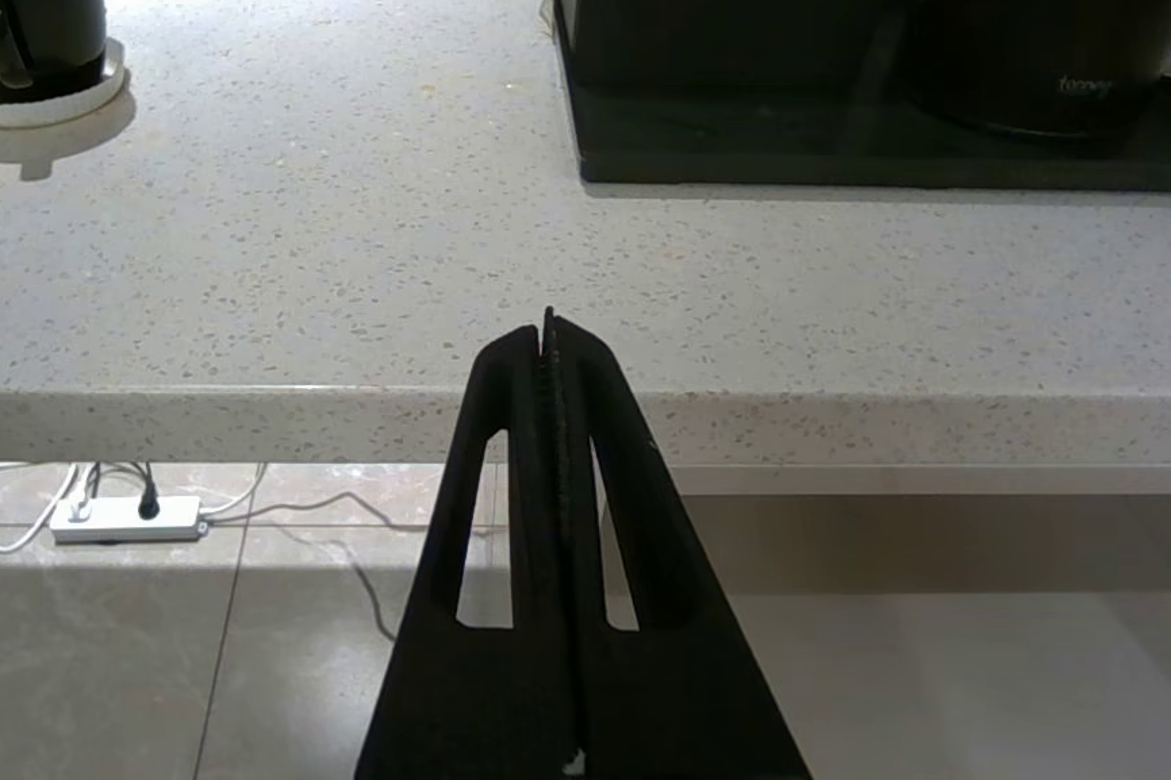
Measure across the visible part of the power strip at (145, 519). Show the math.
Real span ~ 22.3 cm
Edge pixels: (49, 521), (200, 518)
Apparent span = sqrt((200 - 49)**2 + (521 - 518)**2) = 151 px
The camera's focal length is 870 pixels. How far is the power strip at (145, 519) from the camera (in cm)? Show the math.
Depth = focal length * real span / apparent span = 870 * 22.3 / 151 = 128.5 cm
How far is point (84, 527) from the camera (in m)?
1.272
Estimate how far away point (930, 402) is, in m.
0.302
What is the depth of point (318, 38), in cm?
49.3
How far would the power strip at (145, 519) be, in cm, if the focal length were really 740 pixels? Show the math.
Depth = focal length * real span / apparent span = 740 * 22.3 / 151 = 109.3 cm
